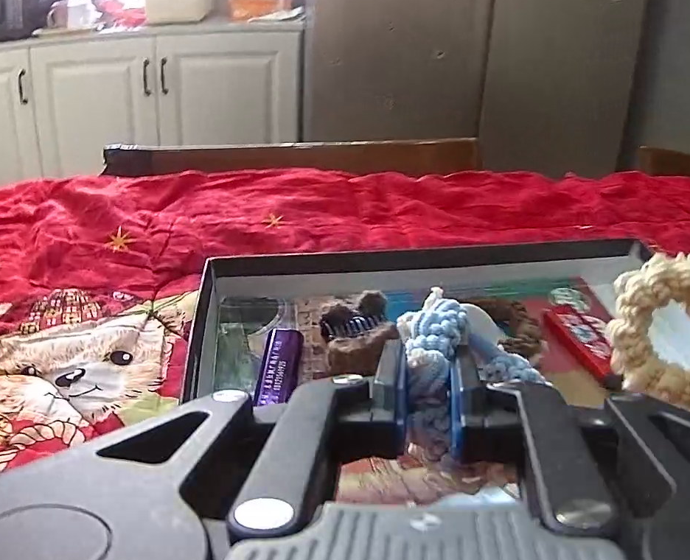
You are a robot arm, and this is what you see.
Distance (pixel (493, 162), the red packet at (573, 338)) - 1188 mm
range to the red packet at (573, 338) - 323 mm
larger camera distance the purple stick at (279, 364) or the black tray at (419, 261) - The black tray
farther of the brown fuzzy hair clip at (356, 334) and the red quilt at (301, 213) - The red quilt
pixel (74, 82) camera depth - 1525 mm
